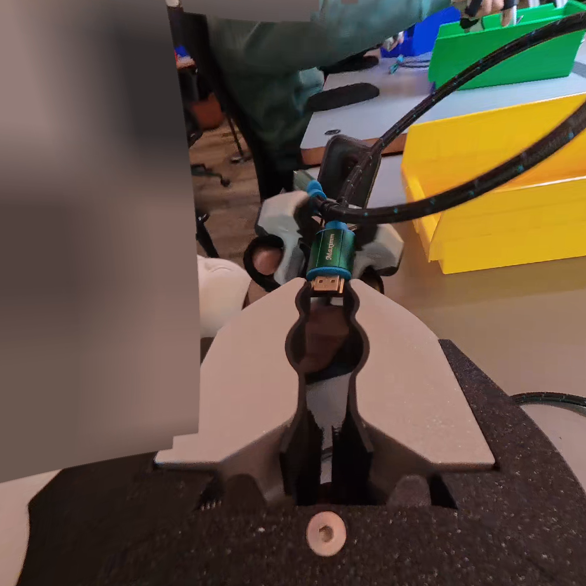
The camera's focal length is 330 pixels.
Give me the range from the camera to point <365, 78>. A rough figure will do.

101 centimetres

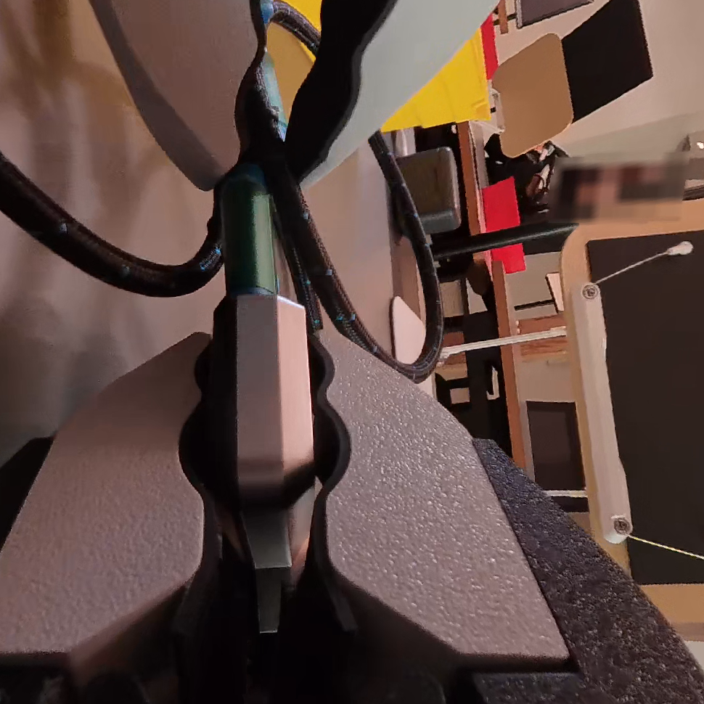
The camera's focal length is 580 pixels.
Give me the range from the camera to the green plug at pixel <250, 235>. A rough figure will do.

12 centimetres

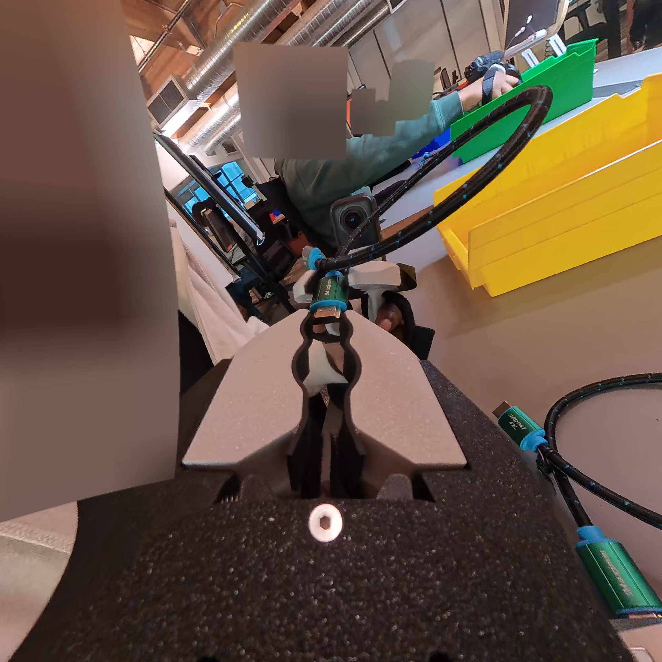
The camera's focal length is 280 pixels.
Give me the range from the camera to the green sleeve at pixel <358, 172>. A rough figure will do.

87 centimetres

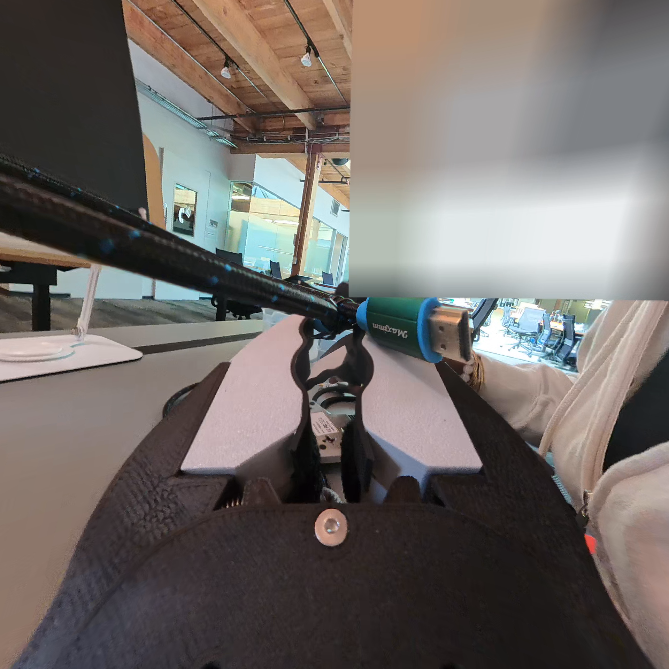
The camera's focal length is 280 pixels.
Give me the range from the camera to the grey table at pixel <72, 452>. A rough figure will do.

24 centimetres

